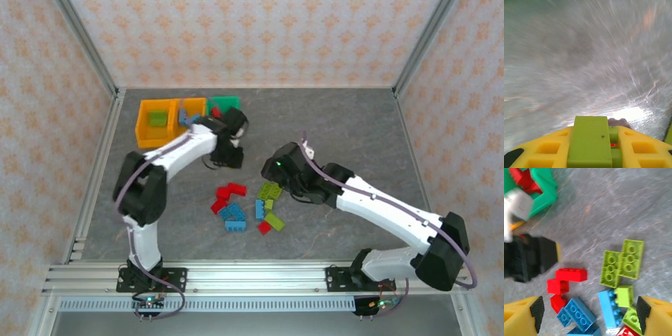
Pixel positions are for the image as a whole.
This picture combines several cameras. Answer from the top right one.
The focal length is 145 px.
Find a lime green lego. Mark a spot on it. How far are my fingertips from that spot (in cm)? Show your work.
Where the fingertips would meet: pixel (595, 133), depth ≈ 9.4 cm
Lime green lego: pixel (588, 147), depth ≈ 6.9 cm
Ahead = object depth - fingertip depth = 6.9 - 9.4 = -2.5 cm
Right of the fingertips ≈ -0.3 cm
Down from the fingertips ≈ -0.2 cm
Distance = √(ahead² + right² + down²) = √((-2.5)² + (-0.3)² + (-0.2)²) = 2.5 cm
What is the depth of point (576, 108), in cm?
17.0
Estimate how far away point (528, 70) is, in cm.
15.4
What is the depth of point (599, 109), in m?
0.173
